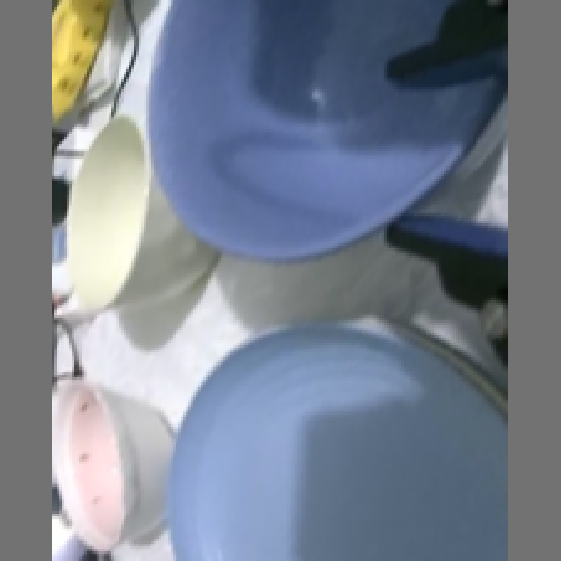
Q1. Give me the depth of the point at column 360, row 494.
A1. about 202 mm

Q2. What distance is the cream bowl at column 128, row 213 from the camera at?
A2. about 345 mm

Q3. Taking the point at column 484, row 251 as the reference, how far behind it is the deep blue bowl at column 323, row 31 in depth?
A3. about 126 mm

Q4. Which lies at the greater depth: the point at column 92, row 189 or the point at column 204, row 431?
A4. the point at column 92, row 189

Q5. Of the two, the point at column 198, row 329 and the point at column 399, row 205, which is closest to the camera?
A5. the point at column 399, row 205

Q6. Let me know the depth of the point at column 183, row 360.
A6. about 325 mm

